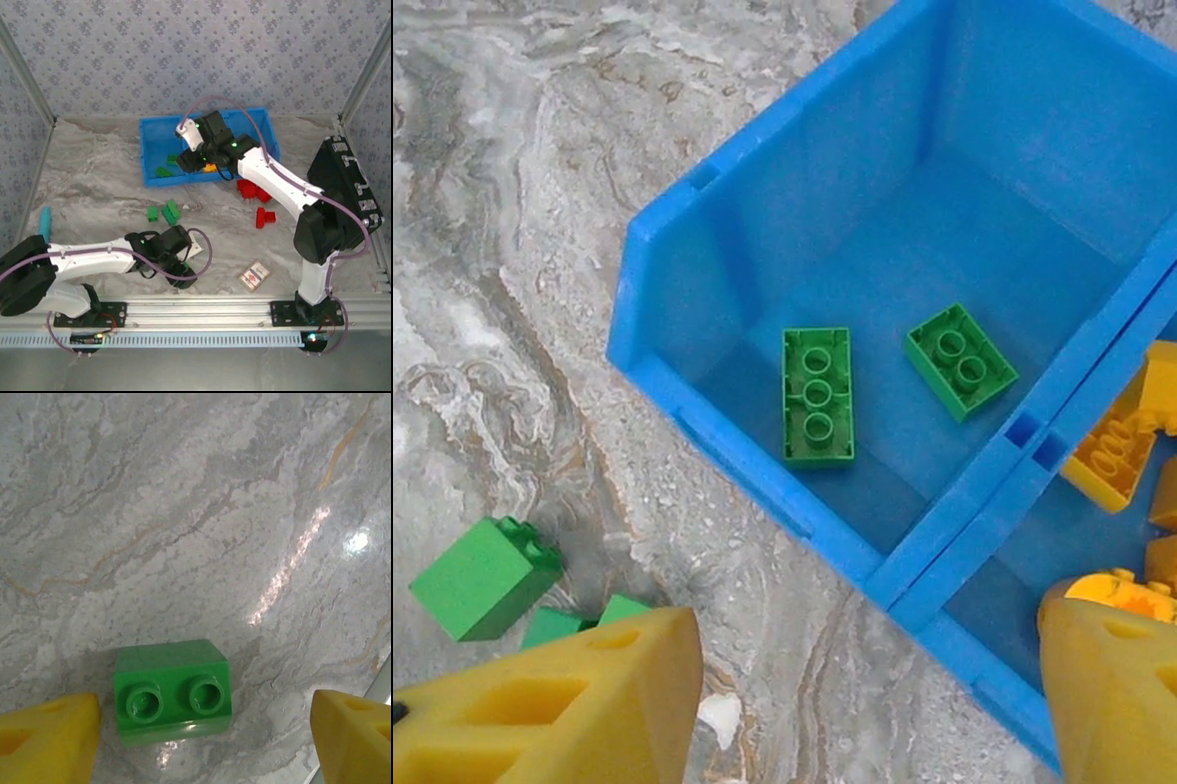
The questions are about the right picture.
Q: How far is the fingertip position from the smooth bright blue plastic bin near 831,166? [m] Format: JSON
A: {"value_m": 0.239}
